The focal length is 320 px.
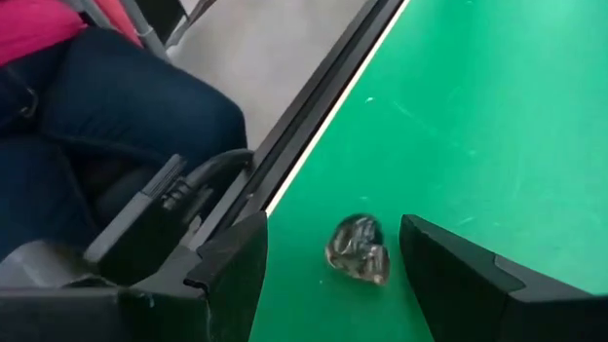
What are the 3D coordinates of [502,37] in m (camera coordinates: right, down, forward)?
(0.105, -0.071, 0.164)

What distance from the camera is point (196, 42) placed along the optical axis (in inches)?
62.32

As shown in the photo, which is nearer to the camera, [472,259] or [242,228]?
[472,259]

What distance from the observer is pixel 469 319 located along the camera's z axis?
0.221 ft

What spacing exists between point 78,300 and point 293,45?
1521 mm

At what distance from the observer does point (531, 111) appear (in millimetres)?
141

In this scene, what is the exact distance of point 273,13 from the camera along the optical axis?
1.607 meters

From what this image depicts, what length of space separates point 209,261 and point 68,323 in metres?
0.035

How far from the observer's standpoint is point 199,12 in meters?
1.727

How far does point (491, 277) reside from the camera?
0.062 meters

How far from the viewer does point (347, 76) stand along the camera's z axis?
0.566 feet

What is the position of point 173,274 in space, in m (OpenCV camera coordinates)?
(-0.027, 0.021, 0.064)

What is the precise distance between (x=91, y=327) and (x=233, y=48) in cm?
161.7

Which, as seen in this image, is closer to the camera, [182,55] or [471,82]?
[471,82]

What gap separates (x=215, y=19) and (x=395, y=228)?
5.988 feet

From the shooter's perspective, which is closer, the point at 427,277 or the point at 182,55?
the point at 427,277

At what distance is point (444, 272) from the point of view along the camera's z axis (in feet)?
0.250
